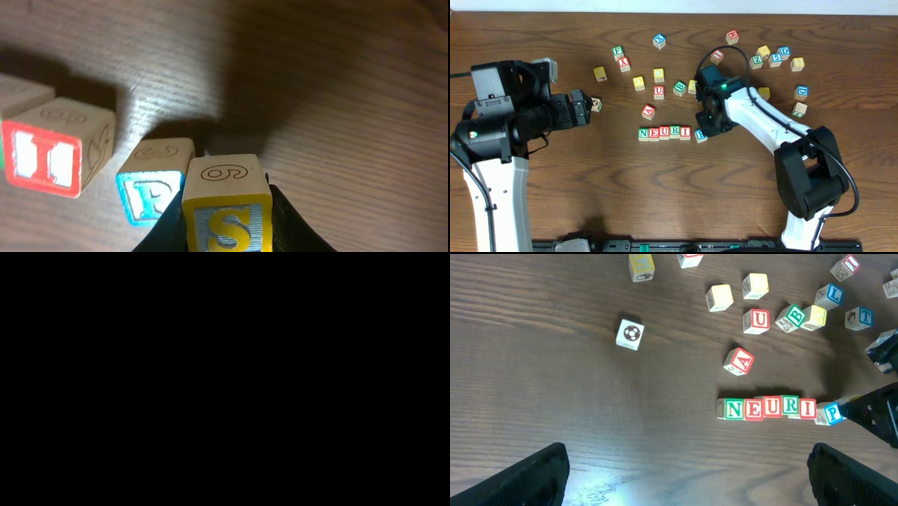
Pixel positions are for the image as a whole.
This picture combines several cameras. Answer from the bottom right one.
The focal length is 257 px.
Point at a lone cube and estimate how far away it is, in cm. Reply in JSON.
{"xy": [629, 335], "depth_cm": 33.6}
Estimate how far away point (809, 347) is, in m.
0.439
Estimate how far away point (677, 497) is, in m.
0.350
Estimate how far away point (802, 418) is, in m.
0.383
